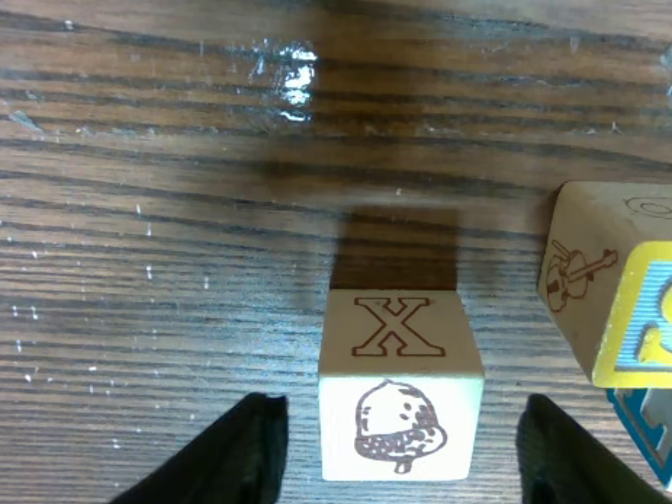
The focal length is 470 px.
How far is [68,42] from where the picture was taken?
0.303 feet

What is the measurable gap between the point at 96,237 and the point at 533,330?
105 millimetres

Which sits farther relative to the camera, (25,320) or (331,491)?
(331,491)

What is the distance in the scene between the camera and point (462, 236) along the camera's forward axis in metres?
0.10

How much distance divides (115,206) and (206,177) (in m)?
0.02

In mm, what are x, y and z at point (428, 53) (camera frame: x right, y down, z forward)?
(18, -38, 88)

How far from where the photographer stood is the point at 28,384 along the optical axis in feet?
0.43

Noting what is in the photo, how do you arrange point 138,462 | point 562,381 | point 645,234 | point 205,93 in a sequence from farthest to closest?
point 138,462 > point 562,381 > point 205,93 > point 645,234

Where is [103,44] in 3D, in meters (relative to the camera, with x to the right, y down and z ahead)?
(-0.043, -0.038, 0.092)

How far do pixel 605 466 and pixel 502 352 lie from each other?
0.189 feet

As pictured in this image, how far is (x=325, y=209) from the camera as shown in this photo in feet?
0.34

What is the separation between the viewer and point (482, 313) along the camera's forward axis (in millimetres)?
112

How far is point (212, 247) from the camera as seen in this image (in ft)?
0.36

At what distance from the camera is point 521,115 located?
0.09m

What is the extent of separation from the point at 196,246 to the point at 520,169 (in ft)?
0.24

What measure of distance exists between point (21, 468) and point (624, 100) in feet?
0.60

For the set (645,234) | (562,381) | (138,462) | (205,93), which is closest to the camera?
(645,234)

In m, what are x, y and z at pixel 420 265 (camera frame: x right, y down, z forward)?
(0.020, 0.003, 0.108)

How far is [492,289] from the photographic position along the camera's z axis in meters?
0.11

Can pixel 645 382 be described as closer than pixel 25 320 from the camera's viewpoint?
Yes

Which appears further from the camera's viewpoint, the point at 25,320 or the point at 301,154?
the point at 25,320

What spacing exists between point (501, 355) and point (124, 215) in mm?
95

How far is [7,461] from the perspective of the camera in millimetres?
143
